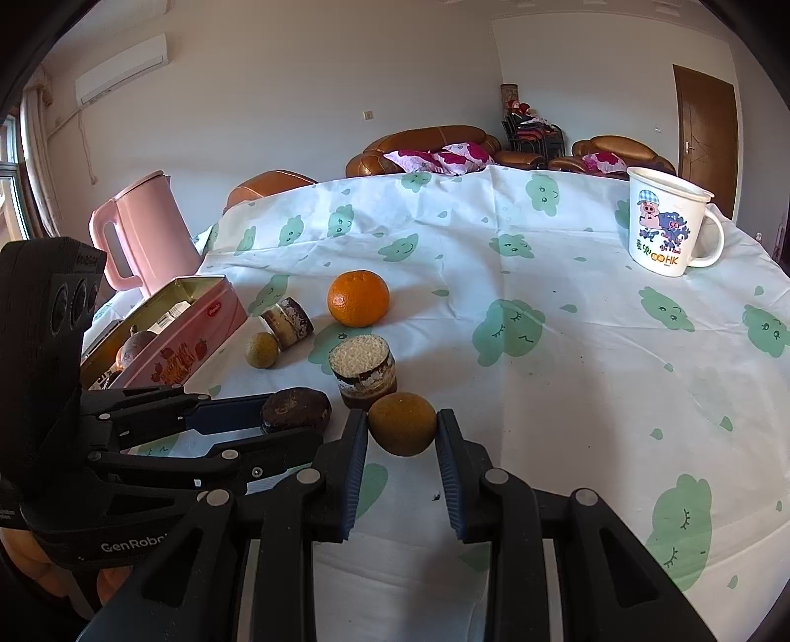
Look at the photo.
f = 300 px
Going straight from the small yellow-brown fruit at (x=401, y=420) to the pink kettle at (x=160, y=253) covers 52.9 cm.
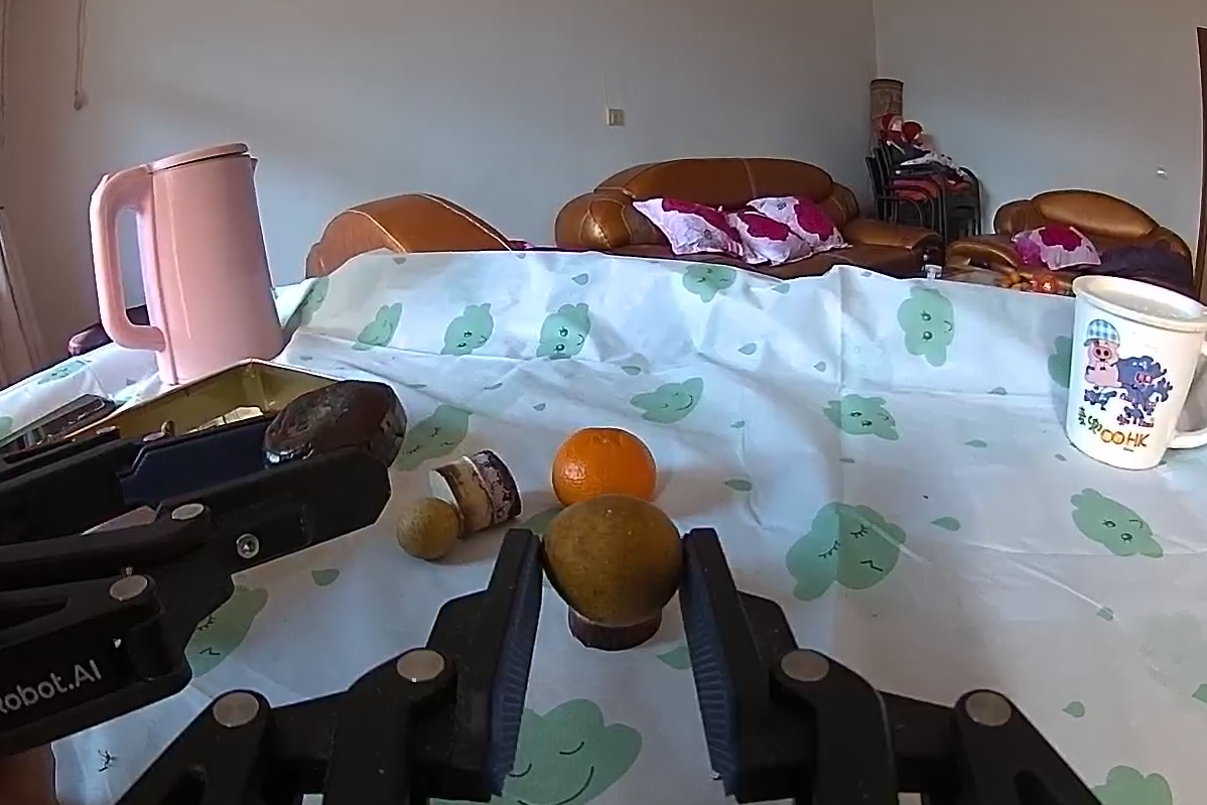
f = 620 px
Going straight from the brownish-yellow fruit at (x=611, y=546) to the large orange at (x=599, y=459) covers 15.8 cm.
